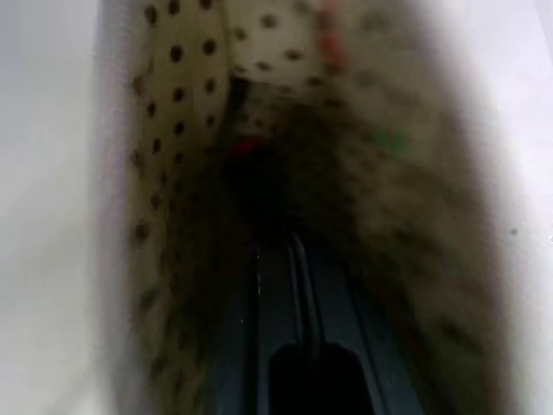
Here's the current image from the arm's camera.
**Please report the distance between the lens and the surface at (344,278). (in inches) Say it as you would aloud.**
Three inches

**Which of these is closer to the viewer: the surface at (296,244) or the surface at (378,373)?**
The surface at (378,373)

**what is distance of the surface at (264,268) to the camera
(in inches) Say it as you would aloud.**
Three inches

